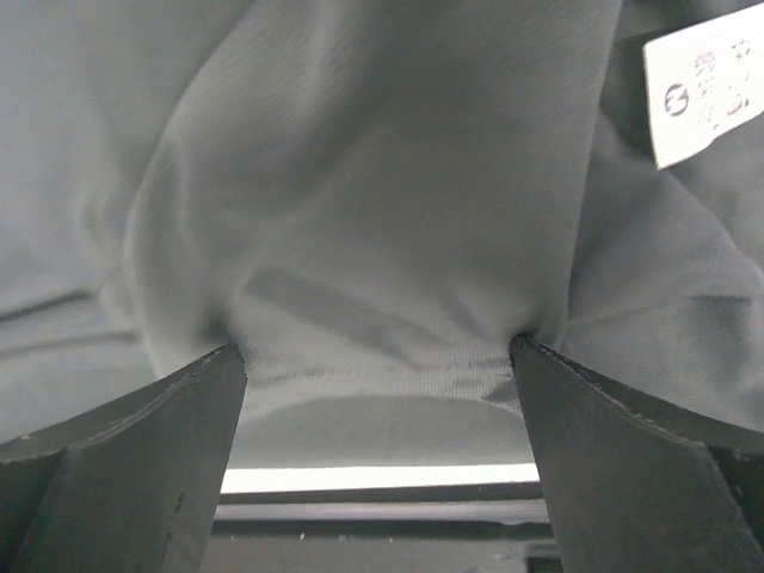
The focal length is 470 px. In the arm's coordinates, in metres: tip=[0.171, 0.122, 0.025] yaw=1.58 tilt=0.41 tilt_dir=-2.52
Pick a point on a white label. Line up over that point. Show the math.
White label: pixel (704, 96)
Where the gripper would land: (383, 325)
Gap right in the image ~ 0.081 m
Gap up in the image ~ 0.072 m
Image right, in the arm's axes = (cos(yaw), sin(yaw)) = (cos(1.58), sin(1.58)) = (-0.009, 1.000)
Image up, in the arm's axes = (-sin(yaw), cos(yaw)) = (-1.000, -0.009)
Move = gap right * image right + gap up * image up = 0.081 * (-0.009, 1.000) + 0.072 * (-1.000, -0.009) = (-0.073, 0.080) m
Goal = tip + move = (0.171, 0.122) + (-0.073, 0.080) = (0.098, 0.202) m
Length of the move = sqrt((-0.073)**2 + 0.080**2) = 0.108 m
Lined up before moving (within 0.02 m)? 0.108 >= 0.02, so no
